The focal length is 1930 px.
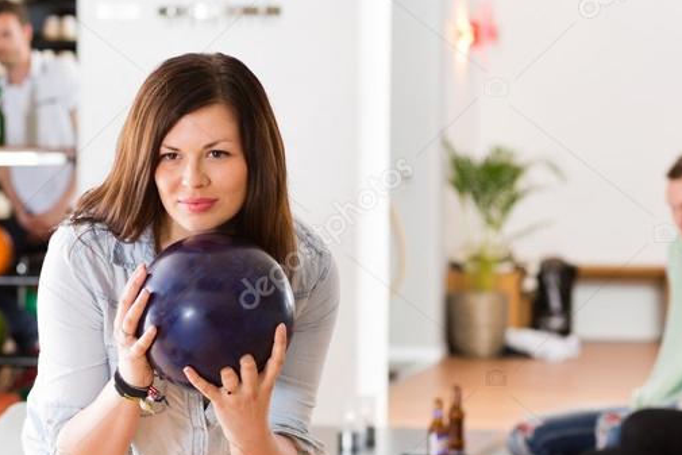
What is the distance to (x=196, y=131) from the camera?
7.06ft

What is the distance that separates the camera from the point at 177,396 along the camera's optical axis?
7.26 ft

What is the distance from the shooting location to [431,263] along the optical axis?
12.1 meters

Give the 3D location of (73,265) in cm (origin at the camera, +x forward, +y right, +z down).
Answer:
(214, -30, 4)

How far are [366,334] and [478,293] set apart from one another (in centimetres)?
570

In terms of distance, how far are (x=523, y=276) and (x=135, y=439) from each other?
10993 mm

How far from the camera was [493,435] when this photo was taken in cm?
576

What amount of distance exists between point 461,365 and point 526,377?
2.76ft

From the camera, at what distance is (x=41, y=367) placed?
2230 mm

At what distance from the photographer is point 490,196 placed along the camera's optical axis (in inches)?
495

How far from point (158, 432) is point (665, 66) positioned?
1166 centimetres

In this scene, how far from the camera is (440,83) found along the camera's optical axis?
12.1 metres

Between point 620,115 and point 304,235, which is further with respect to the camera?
point 620,115

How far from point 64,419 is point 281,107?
4.40 metres

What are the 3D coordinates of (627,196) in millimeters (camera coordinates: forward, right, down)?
(13609, 1995, -214)

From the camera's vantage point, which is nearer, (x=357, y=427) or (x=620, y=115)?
(x=357, y=427)

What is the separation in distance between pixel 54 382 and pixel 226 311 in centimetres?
27

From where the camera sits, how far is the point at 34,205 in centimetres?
686

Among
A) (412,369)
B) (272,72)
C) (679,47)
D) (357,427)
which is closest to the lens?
(357,427)

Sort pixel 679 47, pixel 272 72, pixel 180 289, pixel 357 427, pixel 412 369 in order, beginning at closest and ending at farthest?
pixel 180 289 < pixel 357 427 < pixel 272 72 < pixel 412 369 < pixel 679 47

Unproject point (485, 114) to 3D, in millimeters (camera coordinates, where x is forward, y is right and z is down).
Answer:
(13800, 1022, -802)

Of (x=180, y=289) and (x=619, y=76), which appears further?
(x=619, y=76)

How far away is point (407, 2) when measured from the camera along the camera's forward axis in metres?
12.1
